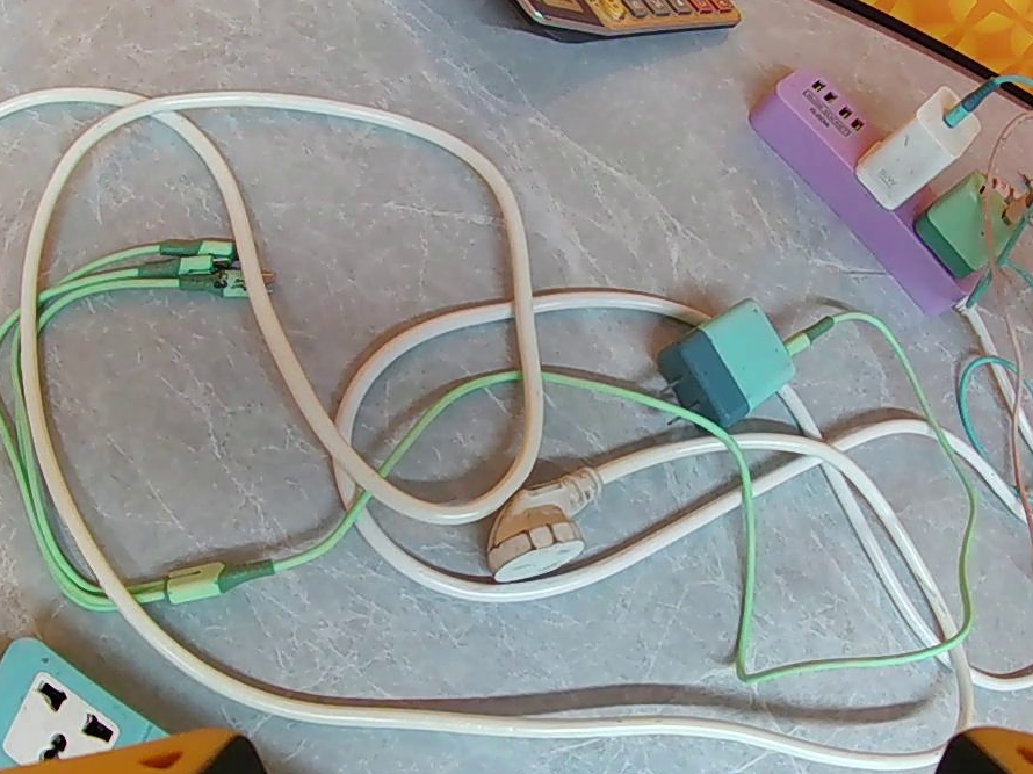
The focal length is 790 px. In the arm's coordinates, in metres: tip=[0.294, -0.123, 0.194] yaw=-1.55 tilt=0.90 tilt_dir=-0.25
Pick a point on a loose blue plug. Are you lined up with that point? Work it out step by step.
Loose blue plug: pixel (730, 360)
Where the gripper would land if lowered straight down: (372, 704)
Offset right in the picture ≈ 0.134 m
Offset up in the picture ≈ 0.138 m
Picture right, in the arm's axes = (cos(yaw), sin(yaw)) = (cos(-1.55), sin(-1.55)) = (0.021, -1.000)
Picture up, in the arm's axes = (-sin(yaw), cos(yaw)) = (1.000, 0.021)
Move = offset right × picture right + offset up × picture up = 0.134 × (0.021, -1.000) + 0.138 × (1.000, 0.021) = (0.141, -0.131) m
Target = tip + move = (0.294, -0.123) + (0.141, -0.131) = (0.435, -0.254) m
Length of the move = √(0.141² + (-0.131)²) = 0.192 m
Lined up (within 0.02 m)? 0.192 ≥ 0.02, so no
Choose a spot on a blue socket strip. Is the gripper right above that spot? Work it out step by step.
Blue socket strip: pixel (56, 695)
Where the gripper would land if lowered straight down: (372, 704)
Offset right in the picture ≈ -0.112 m
Offset up in the picture ≈ -0.010 m
Picture right, in the arm's axes = (cos(yaw), sin(yaw)) = (cos(-1.55), sin(-1.55)) = (0.021, -1.000)
Picture up, in the arm's axes = (-sin(yaw), cos(yaw)) = (1.000, 0.021)
Move = offset right × picture right + offset up × picture up = -0.112 × (0.021, -1.000) + (-0.010) × (1.000, 0.021) = (-0.012, 0.112) m
Target = tip + move = (0.294, -0.123) + (-0.012, 0.112) = (0.282, -0.011) m
Length of the move = √((-0.012)² + 0.112²) = 0.113 m
Lined up (within 0.02 m)? 0.113 ≥ 0.02, so no
